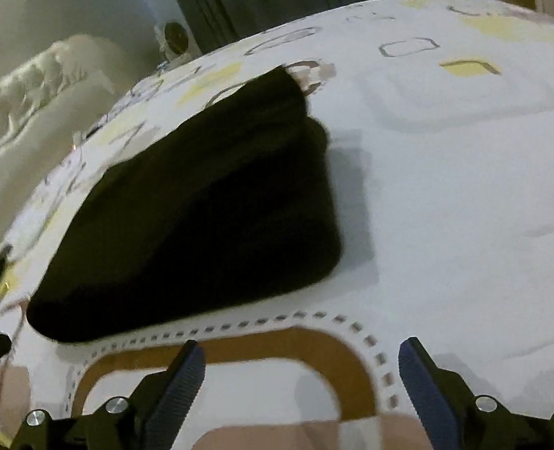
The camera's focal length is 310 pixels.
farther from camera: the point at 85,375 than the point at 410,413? yes
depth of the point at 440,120 26.3 cm
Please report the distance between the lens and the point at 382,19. 72.6 cm
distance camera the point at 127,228 21.7 cm
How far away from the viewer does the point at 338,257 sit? 18.0 cm
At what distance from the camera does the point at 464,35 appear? 45.1 cm
